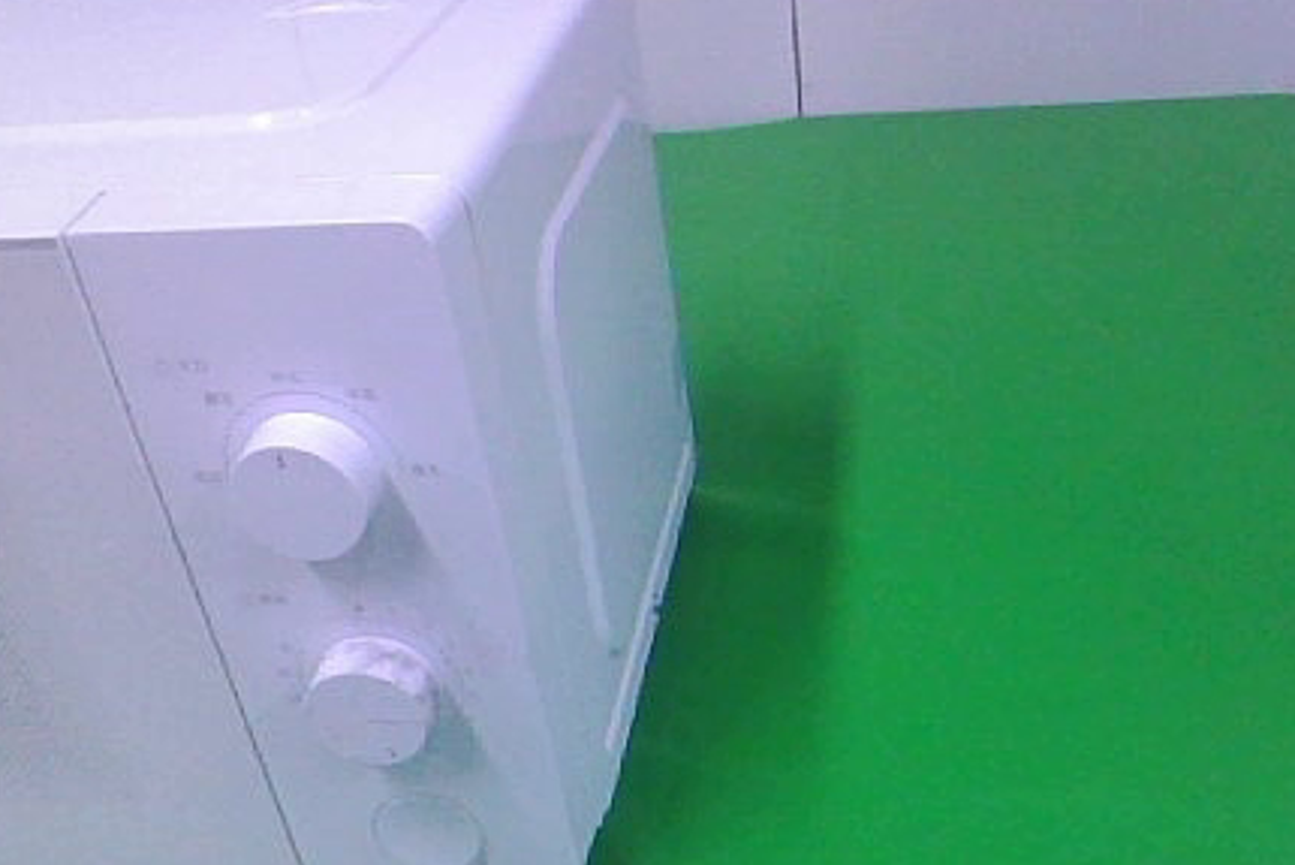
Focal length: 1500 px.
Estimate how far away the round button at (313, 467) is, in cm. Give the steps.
Physical span ≈ 3.9 cm
Edge pixels: (272, 550), (337, 420)
Span in the image = √((337 − 272)² + (550 − 420)²) = 145 px
Distance = focal length × physical span ÷ span in the image = 1500 × 3.9 ÷ 145 = 40.3 cm
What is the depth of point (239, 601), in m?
0.433
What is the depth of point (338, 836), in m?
0.489
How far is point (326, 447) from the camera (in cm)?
38.7
